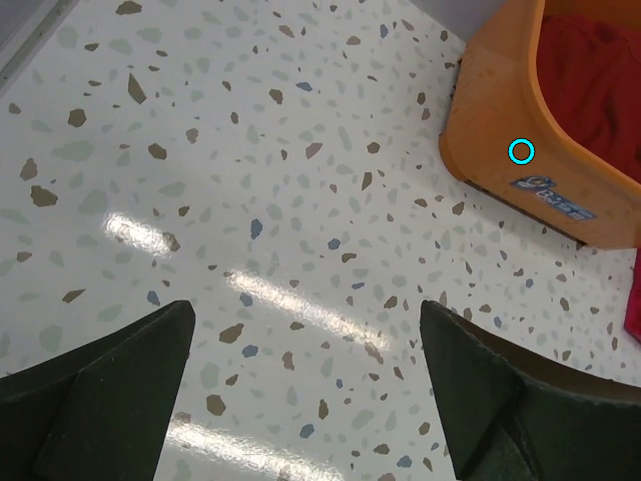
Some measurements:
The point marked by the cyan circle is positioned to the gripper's right.
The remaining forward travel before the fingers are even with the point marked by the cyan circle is 26 cm.
